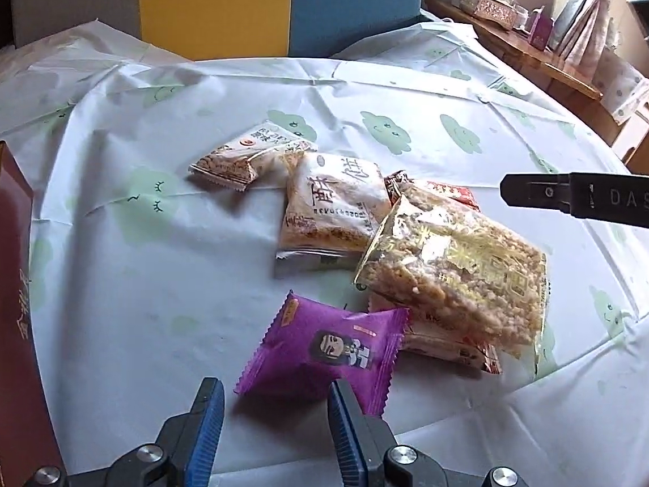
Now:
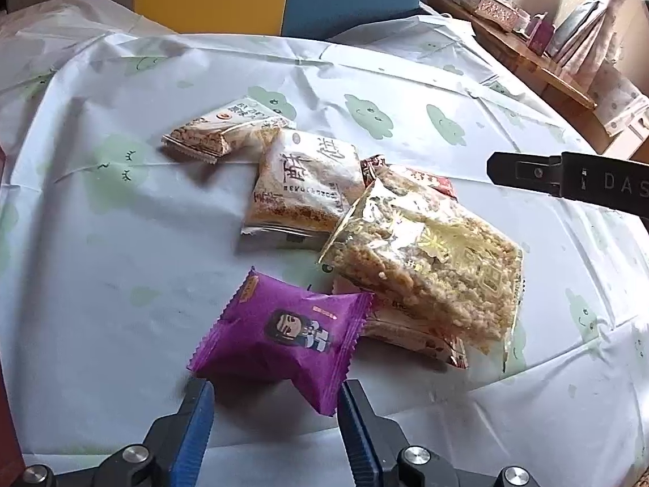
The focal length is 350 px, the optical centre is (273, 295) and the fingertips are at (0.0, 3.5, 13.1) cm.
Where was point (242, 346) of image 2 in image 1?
[288, 368]
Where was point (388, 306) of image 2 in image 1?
[422, 319]
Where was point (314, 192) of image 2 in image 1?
[343, 213]
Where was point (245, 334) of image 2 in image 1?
[289, 357]
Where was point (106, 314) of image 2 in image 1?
[149, 345]
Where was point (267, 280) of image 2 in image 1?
[306, 302]
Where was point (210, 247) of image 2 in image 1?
[246, 273]
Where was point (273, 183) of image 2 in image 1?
[303, 207]
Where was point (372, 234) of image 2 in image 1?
[403, 251]
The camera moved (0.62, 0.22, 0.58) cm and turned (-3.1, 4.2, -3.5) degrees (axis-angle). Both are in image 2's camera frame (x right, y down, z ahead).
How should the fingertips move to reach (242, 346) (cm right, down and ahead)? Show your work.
In image 1: (288, 368)
Lens distortion: small
Without the rotation = (288, 368) rotated by (3.1, -4.2, 3.5) degrees = (258, 348)
Disparity in x = 258 - 242 = 16 px
Pixels from centre = 258 - 273 = -15 px
Depth = (focal length * move right - pixels from centre * move ahead) / disparity = (350 * 0.62 - (-15) * 0.58) / 16 = (217 - (-8.7)) / 16 = 225.7 / 16 = 14.1 cm
Right of the camera = (x - centre x) * depth / focal length = (242 - 273) * 14.1 / 350 = -1.2 cm
Down from the camera = (y - centre y) * depth / focal length = (346 - 295) * 14.1 / 350 = 2.1 cm
Offset = (right, down, depth) - fingertips = (-1.2, 2.1, 14.1) - (0.0, 3.5, 13.1) = (-1.2, -1.4, 1.0) cm
Is that point where the fingertips would close? maybe
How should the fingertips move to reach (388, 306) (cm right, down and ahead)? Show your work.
In image 1: (422, 319)
Lens distortion: small
Without the rotation = (422, 319) rotated by (3.1, -4.2, 3.5) degrees = (391, 308)
Disparity in x = 391 - 388 = 3 px, too small to triangulate
Depth ~ 16.6 cm
Right of the camera ~ 5.7 cm
Down from the camera ~ 0.5 cm
Offset = (right, down, depth) - fingertips = (5.7, 0.5, 16.6) - (0.0, 3.5, 13.1) = (5.7, -3.0, 3.5) cm
Is that point where the fingertips would close? no
